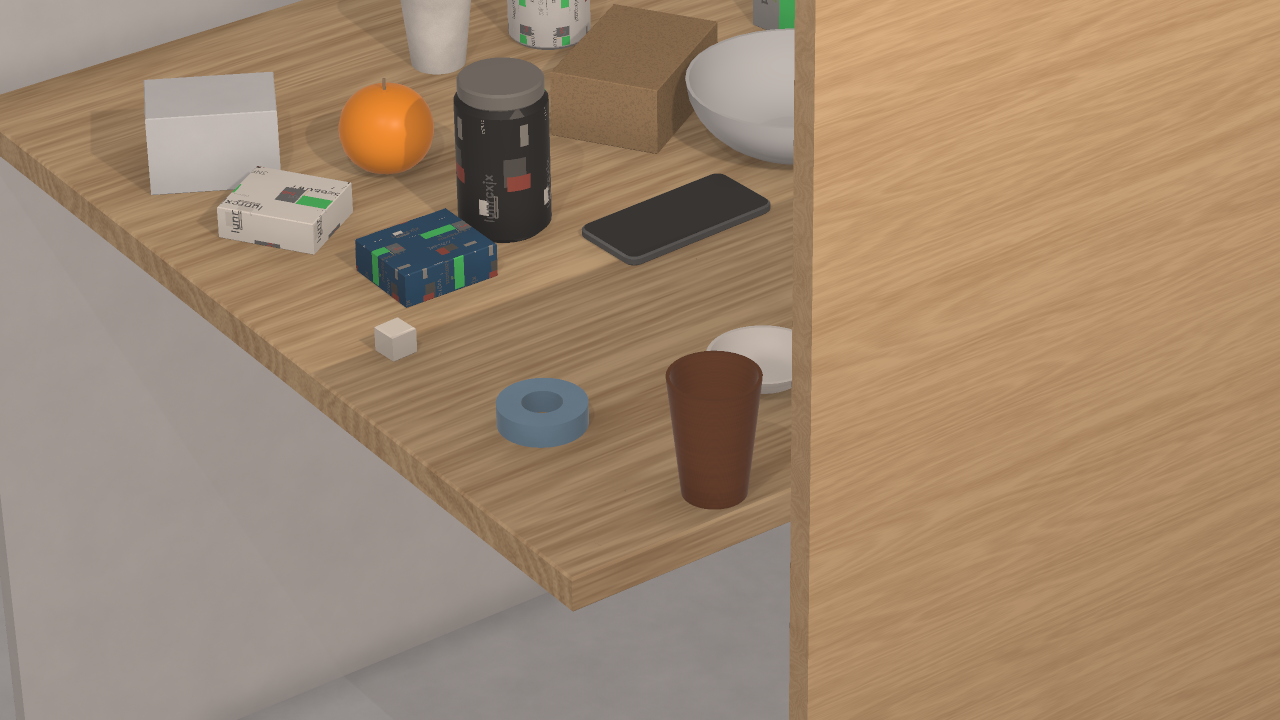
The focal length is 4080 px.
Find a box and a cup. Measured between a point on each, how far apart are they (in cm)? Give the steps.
Box: pixel (628, 78), depth ≈ 345.9 cm
Cup: pixel (714, 425), depth ≈ 295.0 cm
Gap across the image ≈ 29.3 cm
Depth gap = 345.9 − 295.0 = 50.9 cm
Total distance = √(gap across the image² + depth gap²) = √(29.3² + 50.9²) = 58.7 cm
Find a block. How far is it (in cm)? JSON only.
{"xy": [395, 339], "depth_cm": 317.2}
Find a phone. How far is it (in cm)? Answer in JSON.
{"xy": [675, 219], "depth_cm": 335.6}
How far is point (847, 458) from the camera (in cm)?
260.6
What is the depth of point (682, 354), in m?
3.187
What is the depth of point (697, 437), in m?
2.960
